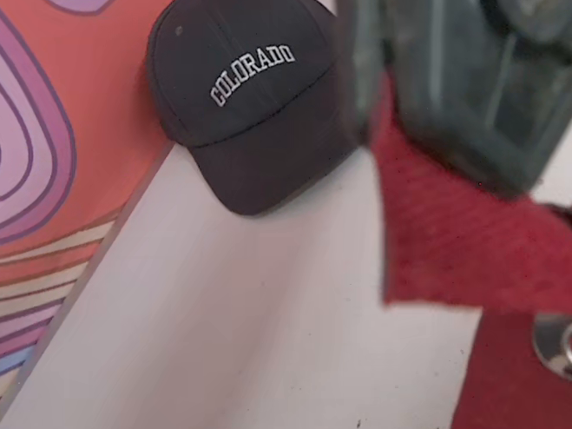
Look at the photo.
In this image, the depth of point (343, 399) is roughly 393 millimeters.
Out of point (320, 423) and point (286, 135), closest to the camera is point (320, 423).
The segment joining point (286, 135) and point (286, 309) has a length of 149 millimeters.
